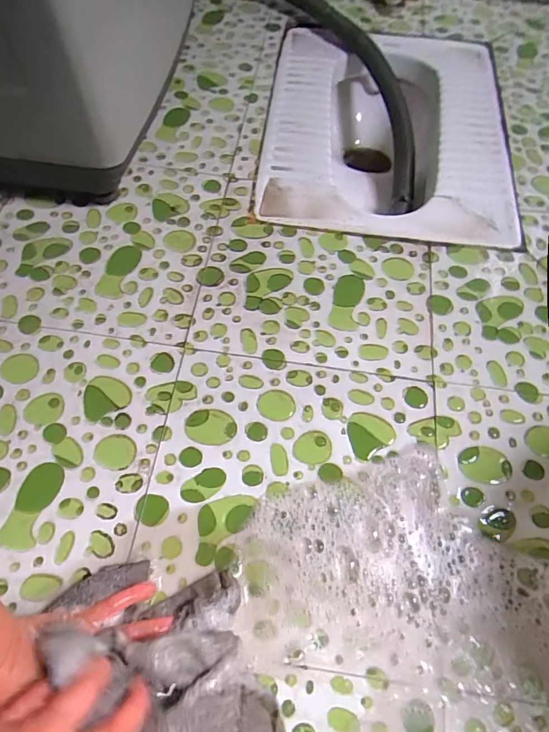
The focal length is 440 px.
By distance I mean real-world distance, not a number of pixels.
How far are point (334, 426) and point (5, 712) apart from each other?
358 millimetres

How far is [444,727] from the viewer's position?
1.218 feet

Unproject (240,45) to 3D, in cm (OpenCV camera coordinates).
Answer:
(-6.5, -60.8, 83.4)

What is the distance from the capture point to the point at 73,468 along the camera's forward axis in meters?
0.457

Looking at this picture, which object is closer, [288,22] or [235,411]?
[235,411]

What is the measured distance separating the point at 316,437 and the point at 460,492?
159mm

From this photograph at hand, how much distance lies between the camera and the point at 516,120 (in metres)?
0.758

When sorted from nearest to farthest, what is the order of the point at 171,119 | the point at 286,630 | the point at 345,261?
1. the point at 286,630
2. the point at 345,261
3. the point at 171,119

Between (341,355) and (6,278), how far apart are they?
43.5cm

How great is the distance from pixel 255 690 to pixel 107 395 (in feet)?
1.054

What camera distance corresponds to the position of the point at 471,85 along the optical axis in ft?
2.590

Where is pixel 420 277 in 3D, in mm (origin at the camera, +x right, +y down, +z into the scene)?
(197, -120, 593)

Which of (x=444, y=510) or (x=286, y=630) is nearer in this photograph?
(x=286, y=630)

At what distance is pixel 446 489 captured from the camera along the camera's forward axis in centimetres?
45.9

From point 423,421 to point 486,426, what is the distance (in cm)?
6.9

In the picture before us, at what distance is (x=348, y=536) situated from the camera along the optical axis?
431 millimetres

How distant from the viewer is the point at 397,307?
1.869ft

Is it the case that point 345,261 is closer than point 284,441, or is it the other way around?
point 284,441

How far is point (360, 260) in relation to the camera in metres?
0.605

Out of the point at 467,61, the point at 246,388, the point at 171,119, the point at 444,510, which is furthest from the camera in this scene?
the point at 467,61

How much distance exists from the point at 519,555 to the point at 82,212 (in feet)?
2.214

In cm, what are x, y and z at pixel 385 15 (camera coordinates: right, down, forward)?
(23.3, -73.3, 92.0)

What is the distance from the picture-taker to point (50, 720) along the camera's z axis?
28.9cm
